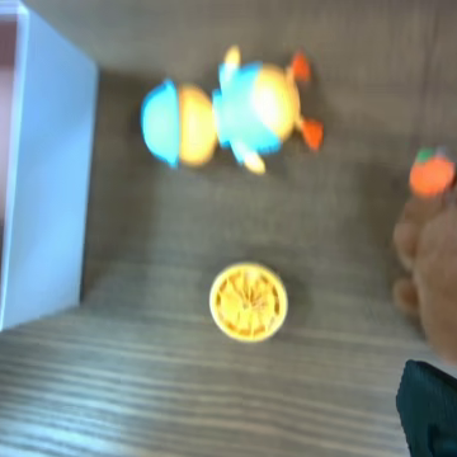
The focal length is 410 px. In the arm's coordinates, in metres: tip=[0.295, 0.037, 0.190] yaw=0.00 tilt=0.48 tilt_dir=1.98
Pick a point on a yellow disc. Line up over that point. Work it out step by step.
Yellow disc: pixel (248, 292)
Where the gripper would land: (254, 283)
Offset right in the picture ≈ -0.004 m
Offset up in the picture ≈ -0.006 m
Picture right, in the arm's axes = (cos(yaw), sin(yaw)) = (cos(0.00), sin(0.00)) = (1.000, 0.000)
Picture up, in the arm's axes = (-sin(yaw), cos(yaw)) = (0.000, 1.000)
Move = offset right * picture right + offset up * picture up = -0.004 * (1.000, 0.000) + (-0.006) * (0.000, 1.000) = (-0.004, -0.006) m
Goal = tip + move = (0.295, 0.037) + (-0.004, -0.006) = (0.291, 0.031) m
Length of the move = sqrt((-0.004)^2 + (-0.006)^2) = 0.007 m
Lined up before moving (within 0.02 m)? 0.007 < 0.02, so yes
